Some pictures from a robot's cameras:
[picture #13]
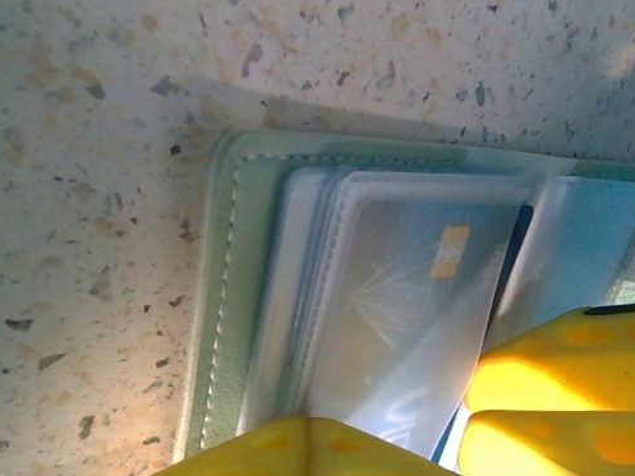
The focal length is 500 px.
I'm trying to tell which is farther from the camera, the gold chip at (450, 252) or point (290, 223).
the gold chip at (450, 252)
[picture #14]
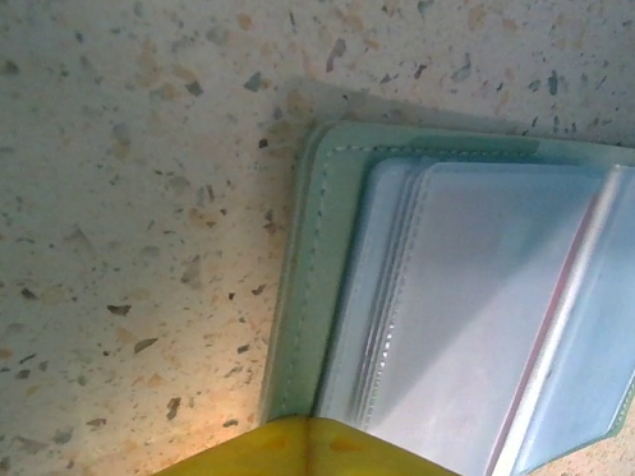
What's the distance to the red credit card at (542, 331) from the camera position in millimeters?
approximately 122 millimetres
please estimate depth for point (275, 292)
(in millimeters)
approximately 85 millimetres
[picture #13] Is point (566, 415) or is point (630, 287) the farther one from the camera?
point (630, 287)
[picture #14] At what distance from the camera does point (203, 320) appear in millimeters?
approximately 79 millimetres
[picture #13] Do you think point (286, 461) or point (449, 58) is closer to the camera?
point (286, 461)
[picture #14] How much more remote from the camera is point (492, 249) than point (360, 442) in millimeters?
approximately 21 millimetres
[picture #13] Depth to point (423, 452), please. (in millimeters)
approximately 130 millimetres
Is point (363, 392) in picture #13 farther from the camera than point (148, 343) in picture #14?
yes
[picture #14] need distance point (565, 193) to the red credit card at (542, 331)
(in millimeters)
approximately 36 millimetres
